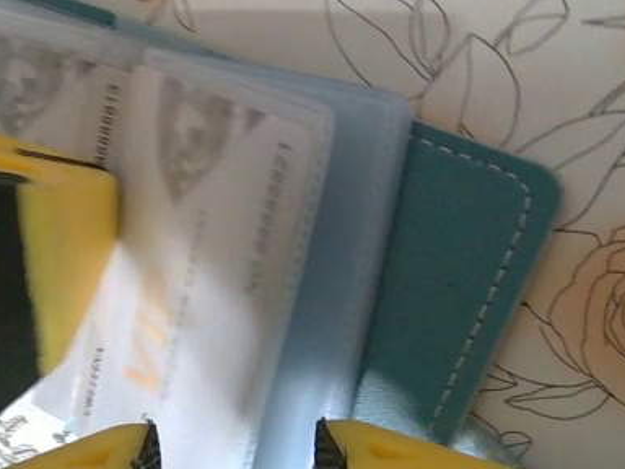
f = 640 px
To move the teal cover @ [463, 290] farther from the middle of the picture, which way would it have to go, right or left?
right
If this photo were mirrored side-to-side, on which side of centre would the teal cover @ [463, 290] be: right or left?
left
